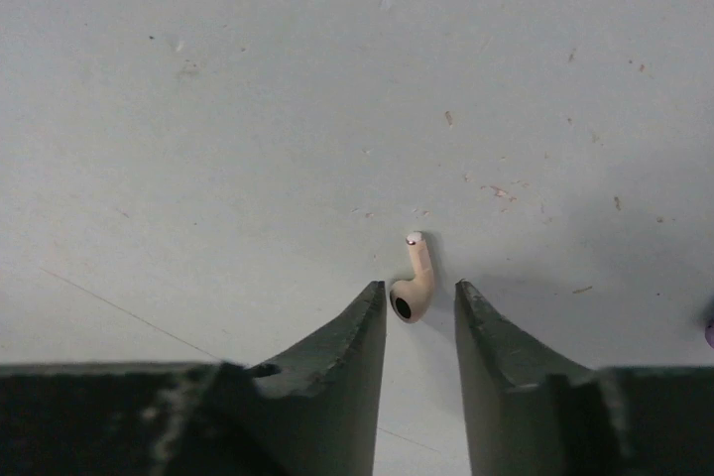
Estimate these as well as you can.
the cream-white earbud L-R distance from jaws: left 0.3 centimeters
